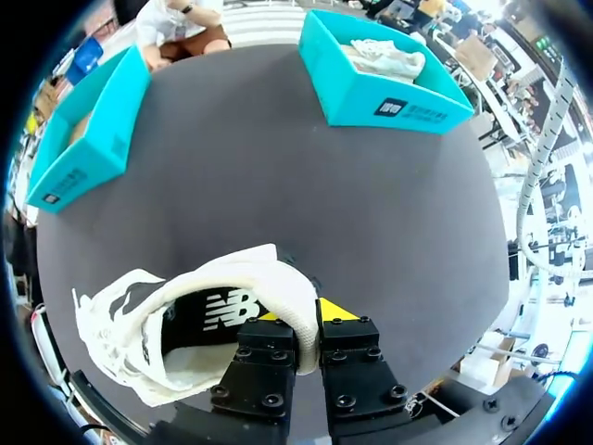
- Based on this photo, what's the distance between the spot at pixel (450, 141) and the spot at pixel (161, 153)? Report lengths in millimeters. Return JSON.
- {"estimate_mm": 718}
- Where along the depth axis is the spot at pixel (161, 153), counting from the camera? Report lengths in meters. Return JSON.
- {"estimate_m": 0.259}
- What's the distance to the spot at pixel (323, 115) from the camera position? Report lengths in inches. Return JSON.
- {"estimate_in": 13.2}
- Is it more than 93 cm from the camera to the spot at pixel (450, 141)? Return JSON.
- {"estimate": false}
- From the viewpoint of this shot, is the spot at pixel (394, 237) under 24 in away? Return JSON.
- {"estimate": true}
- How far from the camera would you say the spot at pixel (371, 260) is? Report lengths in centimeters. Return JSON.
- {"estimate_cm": 31.3}
